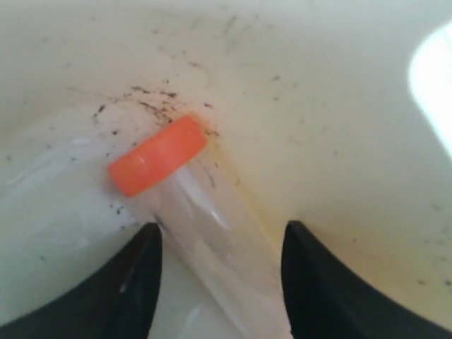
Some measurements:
The planar move that aligns the end effector with the orange cap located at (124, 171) is 2.9 cm to the left and 3.1 cm up.
The orange cap is at a depth of 10.4 cm.
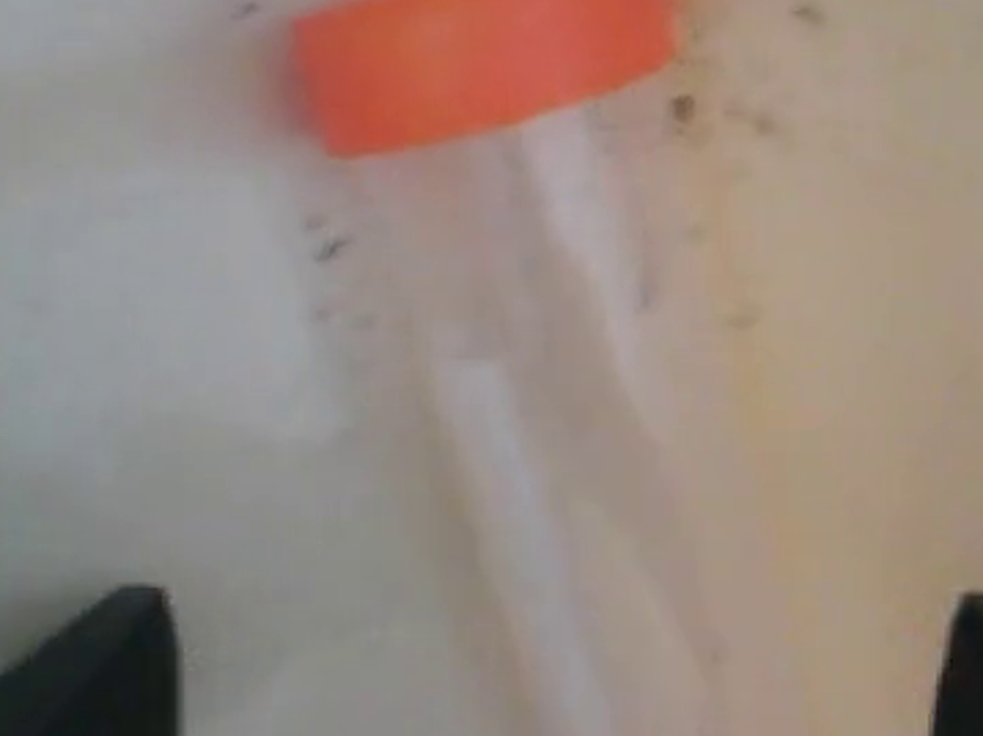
The planar move that aligns the end effector with the orange cap located at (473, 48) is 0.8 cm to the left and 5.4 cm up.
The orange cap located at (473, 48) is at a depth of 11.1 cm.
